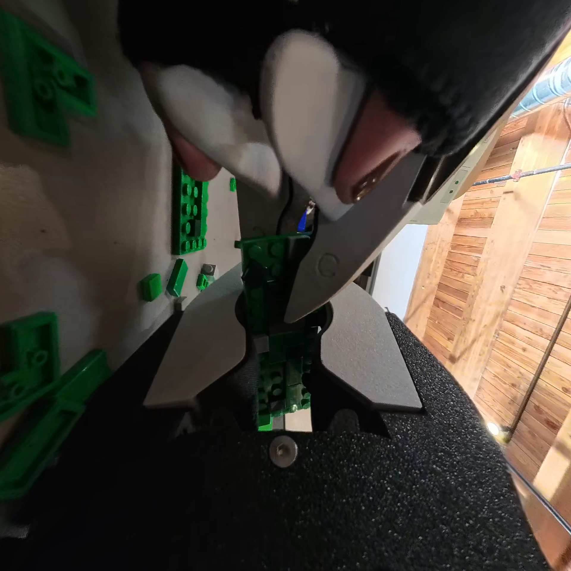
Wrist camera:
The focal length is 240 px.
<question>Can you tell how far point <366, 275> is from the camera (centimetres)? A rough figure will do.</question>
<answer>413 cm</answer>
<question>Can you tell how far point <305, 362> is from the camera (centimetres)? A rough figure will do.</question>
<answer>11 cm</answer>
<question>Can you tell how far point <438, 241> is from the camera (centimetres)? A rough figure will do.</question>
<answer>379 cm</answer>
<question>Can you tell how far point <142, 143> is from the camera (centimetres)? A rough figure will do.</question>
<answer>7 cm</answer>
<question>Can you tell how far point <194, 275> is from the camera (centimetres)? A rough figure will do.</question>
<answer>14 cm</answer>
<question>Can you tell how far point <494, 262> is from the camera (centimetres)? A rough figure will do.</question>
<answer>266 cm</answer>
